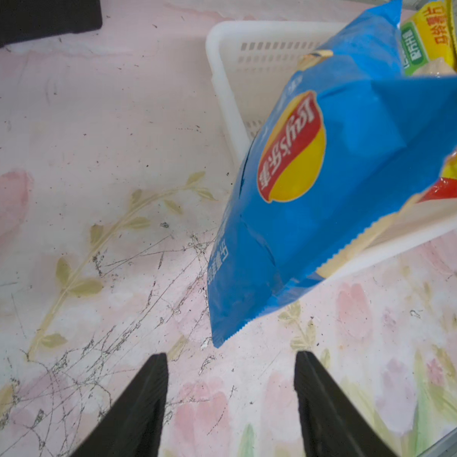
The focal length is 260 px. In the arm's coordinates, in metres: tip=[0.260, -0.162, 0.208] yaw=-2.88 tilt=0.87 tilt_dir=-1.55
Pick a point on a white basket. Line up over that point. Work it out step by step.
White basket: pixel (254, 51)
Spot straight below the gripper: (181, 343)
Offset right in the picture ≈ 0.057 m
Offset up in the picture ≈ 0.292 m
Picture right, in the arm's axes = (cos(yaw), sin(yaw)) = (cos(-2.88), sin(-2.88)) = (-0.966, -0.259)
Picture up, in the arm's axes = (-sin(yaw), cos(yaw)) = (0.259, -0.966)
Move = offset right × picture right + offset up × picture up = 0.057 × (-0.966, -0.259) + 0.292 × (0.259, -0.966) = (0.021, -0.297) m
Target = tip + move = (0.260, -0.162) + (0.021, -0.297) = (0.281, -0.459) m
Length of the move = √(0.021² + (-0.297)²) = 0.298 m
Already lined up (within 0.02 m)? 0.298 ≥ 0.02, so no
